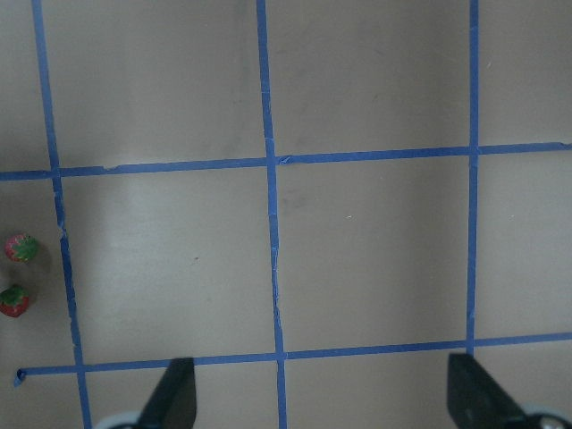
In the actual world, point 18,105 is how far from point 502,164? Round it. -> Roughly 22 inches.
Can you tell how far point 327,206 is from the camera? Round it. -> Roughly 19 inches.
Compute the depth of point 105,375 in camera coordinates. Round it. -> Roughly 20 inches.
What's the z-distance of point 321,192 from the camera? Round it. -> Roughly 19 inches.
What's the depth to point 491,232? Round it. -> Roughly 20 inches.
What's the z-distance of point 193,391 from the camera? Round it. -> Roughly 6 inches.
